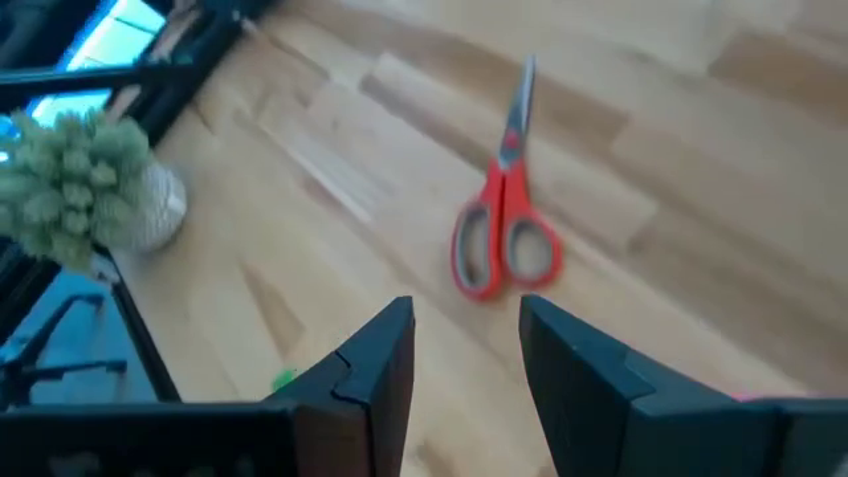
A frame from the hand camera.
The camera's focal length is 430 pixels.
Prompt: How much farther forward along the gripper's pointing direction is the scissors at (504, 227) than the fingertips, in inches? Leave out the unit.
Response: 7.2

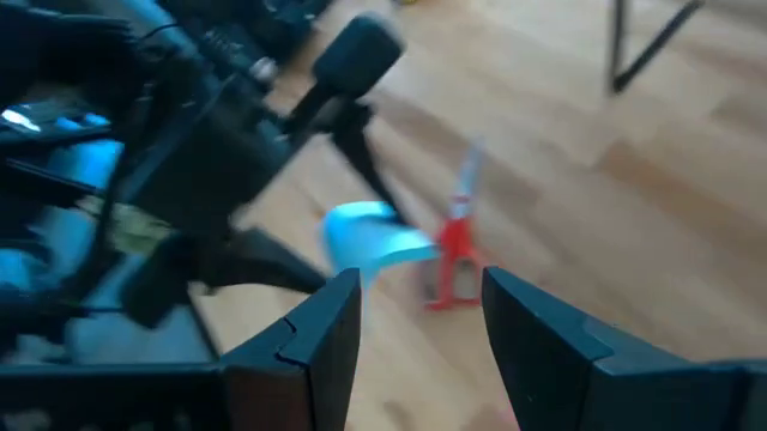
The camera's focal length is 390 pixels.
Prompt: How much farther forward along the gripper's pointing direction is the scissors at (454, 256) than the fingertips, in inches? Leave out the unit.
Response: 10.3

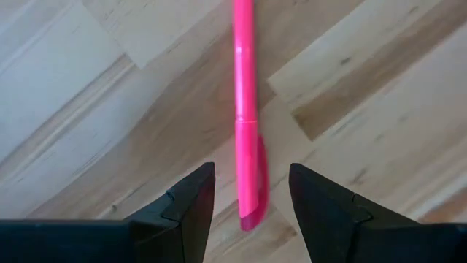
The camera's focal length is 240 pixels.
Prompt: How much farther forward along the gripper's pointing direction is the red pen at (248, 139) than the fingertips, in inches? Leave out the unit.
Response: 0.8

